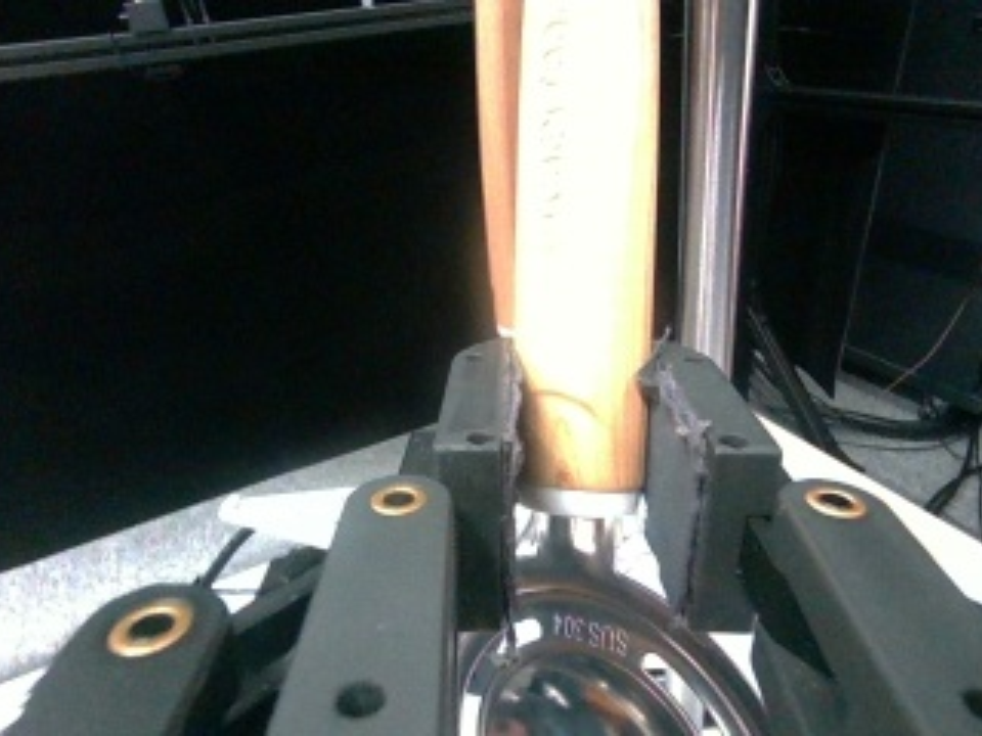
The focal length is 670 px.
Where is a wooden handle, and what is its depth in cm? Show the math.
Pixel: (587, 142)
Opposite edges: (515, 243), (650, 246)
Size in the image = √((650 - 515)² + (246 - 243)²) = 135 px
Actual size ≈ 2.2 cm
Distance from the camera = focal length × actual size / size in the image = 670 × 2.2 / 135 = 10.9 cm
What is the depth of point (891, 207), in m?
1.41
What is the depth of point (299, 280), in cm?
117.6
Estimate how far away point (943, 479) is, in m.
1.44
